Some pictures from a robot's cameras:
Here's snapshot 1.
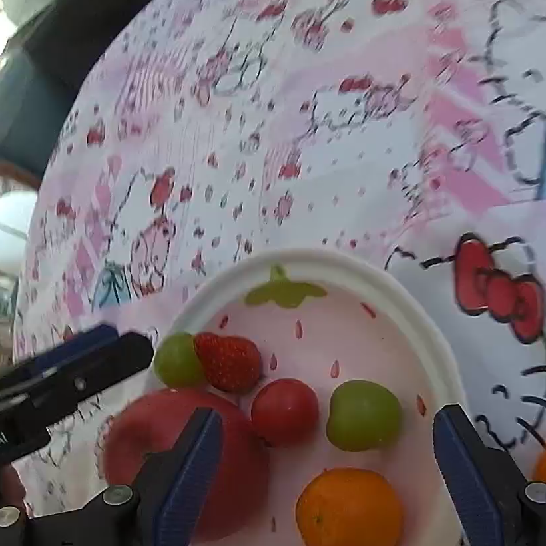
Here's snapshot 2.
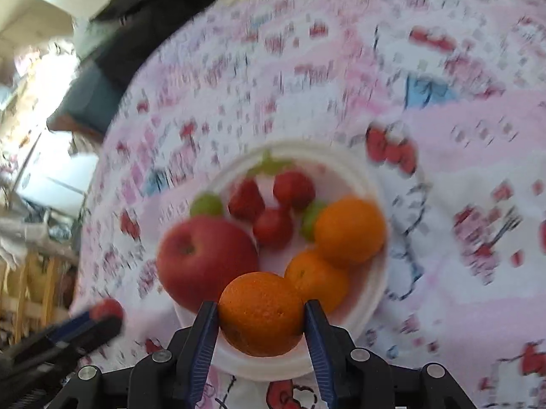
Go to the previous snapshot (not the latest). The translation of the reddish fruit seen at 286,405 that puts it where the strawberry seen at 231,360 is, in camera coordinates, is 3.0 centimetres to the left, 1.8 centimetres up and 2.0 centimetres forward.
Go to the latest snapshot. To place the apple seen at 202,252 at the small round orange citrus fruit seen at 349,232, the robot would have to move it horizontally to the right in the image.
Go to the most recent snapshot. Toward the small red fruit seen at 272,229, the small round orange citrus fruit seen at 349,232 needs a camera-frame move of 4.1 centimetres to the left, 0.4 centimetres up and 6.1 centimetres forward.
